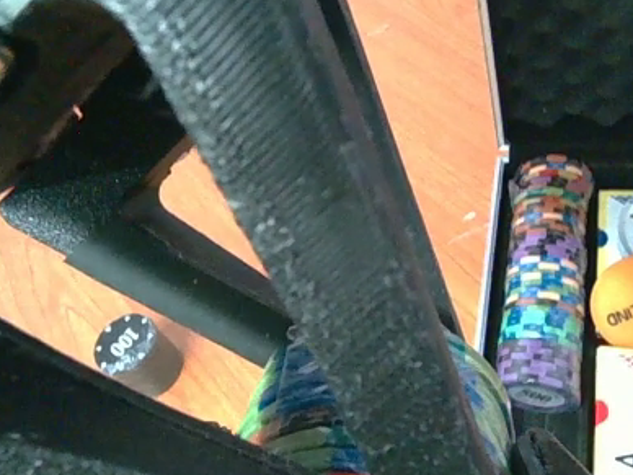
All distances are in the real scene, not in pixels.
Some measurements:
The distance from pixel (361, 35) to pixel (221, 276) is 46.7 centimetres.
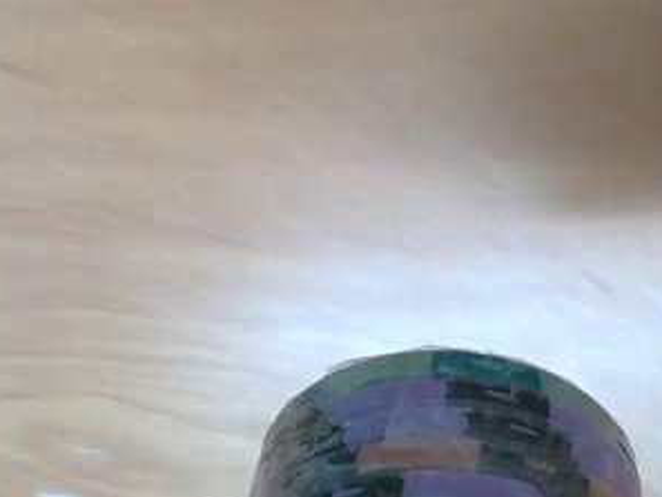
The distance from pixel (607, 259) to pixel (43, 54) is 10.6 centimetres.
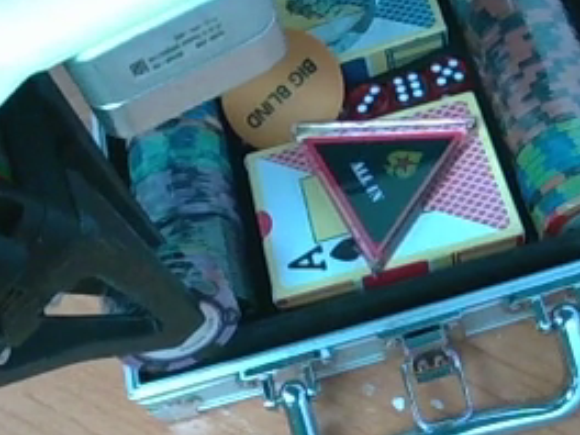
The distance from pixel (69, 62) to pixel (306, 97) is 18.4 centimetres.
